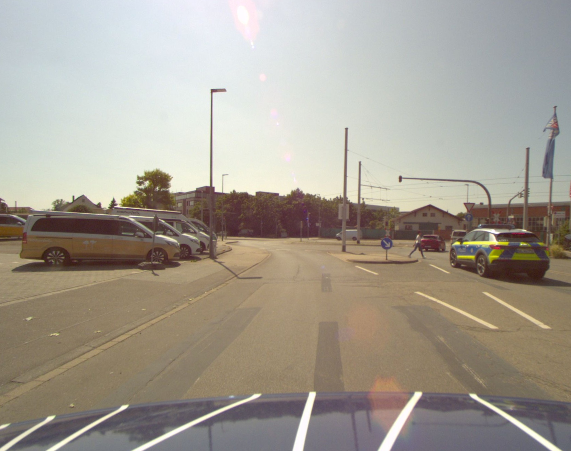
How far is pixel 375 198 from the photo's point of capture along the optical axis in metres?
38.8

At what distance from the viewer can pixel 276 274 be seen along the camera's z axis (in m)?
12.4

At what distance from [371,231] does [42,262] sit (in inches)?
2164

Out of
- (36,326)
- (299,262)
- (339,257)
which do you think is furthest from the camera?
(339,257)

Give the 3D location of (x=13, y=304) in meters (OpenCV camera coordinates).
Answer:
(-5.56, 1.65, 6.99)

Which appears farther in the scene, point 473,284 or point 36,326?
point 473,284

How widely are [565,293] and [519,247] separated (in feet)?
5.41

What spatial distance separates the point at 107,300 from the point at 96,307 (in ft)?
1.82

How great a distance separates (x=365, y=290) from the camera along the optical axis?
8612mm

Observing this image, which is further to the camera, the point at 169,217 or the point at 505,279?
the point at 169,217

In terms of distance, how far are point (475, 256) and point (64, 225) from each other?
1438 centimetres

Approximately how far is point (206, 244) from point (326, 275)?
32.1ft

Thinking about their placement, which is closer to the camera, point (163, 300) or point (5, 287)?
point (163, 300)

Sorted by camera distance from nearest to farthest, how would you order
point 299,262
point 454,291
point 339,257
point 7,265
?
1. point 454,291
2. point 7,265
3. point 299,262
4. point 339,257

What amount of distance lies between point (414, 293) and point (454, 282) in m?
2.25

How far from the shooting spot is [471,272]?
1158cm

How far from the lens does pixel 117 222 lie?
1257 cm

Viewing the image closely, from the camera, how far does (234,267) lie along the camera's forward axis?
14.5 meters

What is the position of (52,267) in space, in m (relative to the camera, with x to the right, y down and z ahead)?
(-8.03, 1.49, 11.72)

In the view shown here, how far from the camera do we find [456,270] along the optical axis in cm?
1198

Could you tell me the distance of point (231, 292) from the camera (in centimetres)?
915

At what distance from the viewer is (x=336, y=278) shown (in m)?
10.6

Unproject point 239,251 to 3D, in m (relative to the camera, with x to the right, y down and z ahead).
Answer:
(-3.38, 2.04, 24.85)
